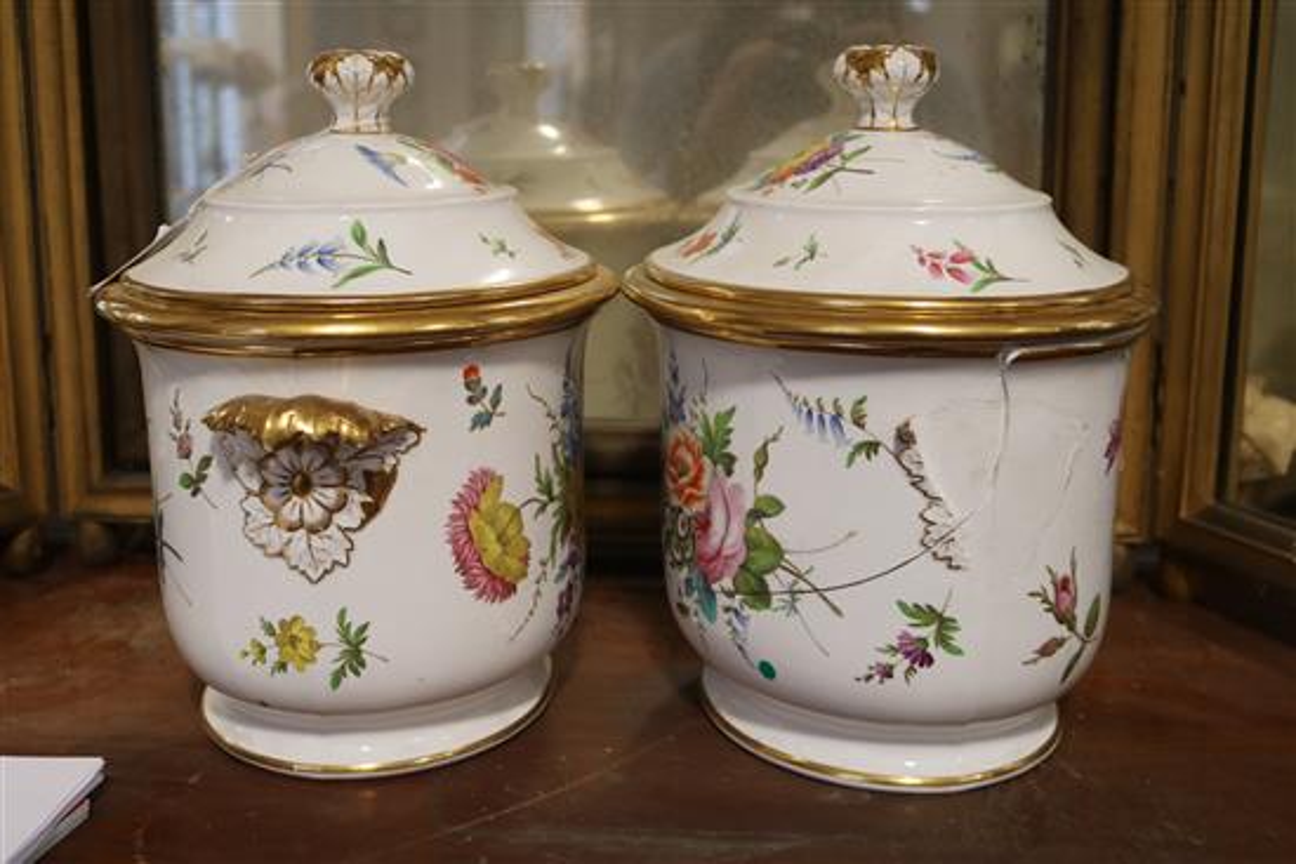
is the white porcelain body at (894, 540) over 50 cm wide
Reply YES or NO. NO
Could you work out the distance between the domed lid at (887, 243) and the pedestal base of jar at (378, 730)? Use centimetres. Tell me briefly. I'd say 32.2 cm.
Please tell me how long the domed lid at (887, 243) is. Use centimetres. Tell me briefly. Roughly 20.3 cm at its longest.
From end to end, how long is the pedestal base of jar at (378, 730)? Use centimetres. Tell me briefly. 14.9 cm, roughly.
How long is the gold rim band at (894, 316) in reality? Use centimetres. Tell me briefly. Roughly 21.7 cm at its longest.
